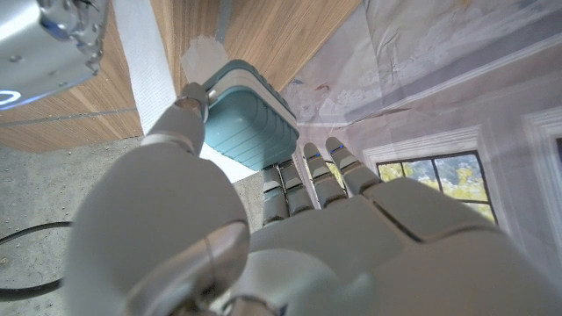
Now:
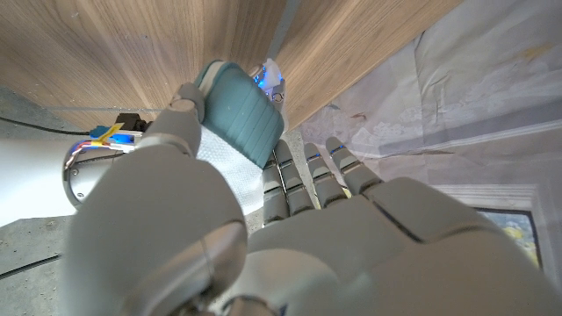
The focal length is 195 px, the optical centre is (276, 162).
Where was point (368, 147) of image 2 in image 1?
[335, 117]
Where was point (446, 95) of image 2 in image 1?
[398, 53]
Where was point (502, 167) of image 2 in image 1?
[451, 114]
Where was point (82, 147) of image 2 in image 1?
moved
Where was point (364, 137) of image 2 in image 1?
[330, 107]
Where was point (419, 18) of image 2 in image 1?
out of view
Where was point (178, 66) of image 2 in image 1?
[116, 56]
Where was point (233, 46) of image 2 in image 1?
[175, 26]
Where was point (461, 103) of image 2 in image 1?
[412, 59]
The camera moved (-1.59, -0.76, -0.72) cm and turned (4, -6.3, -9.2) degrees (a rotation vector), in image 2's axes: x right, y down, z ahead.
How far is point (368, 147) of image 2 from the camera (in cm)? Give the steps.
Match in image 1: (335, 117)
Lens distortion: small
Without the rotation = (335, 117) rotated by (-4, 6.3, 9.2) degrees = (364, 142)
Parallax in y = 142 - 147 = -5 px, too small to triangulate
Estimated depth ≈ 48.5 cm
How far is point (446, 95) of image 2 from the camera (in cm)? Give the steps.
Match in image 1: (398, 53)
Lens distortion: small, but non-square pixels can throw off triangulation
Estimated depth ≈ 32.7 cm
